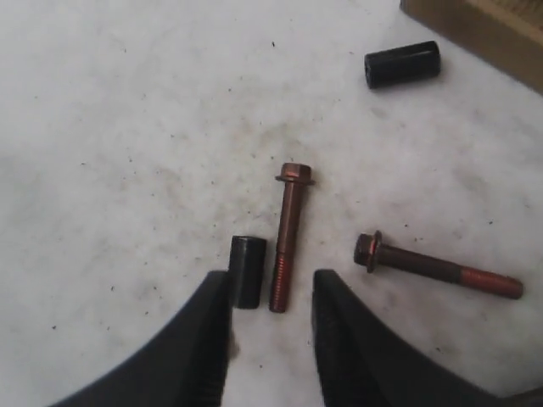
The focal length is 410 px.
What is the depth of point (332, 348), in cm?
9.3
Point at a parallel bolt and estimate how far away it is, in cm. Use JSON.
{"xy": [288, 230], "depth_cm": 20.7}
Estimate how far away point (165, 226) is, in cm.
22.8
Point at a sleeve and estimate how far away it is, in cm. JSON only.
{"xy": [247, 272], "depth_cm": 20.3}
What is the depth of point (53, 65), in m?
0.253
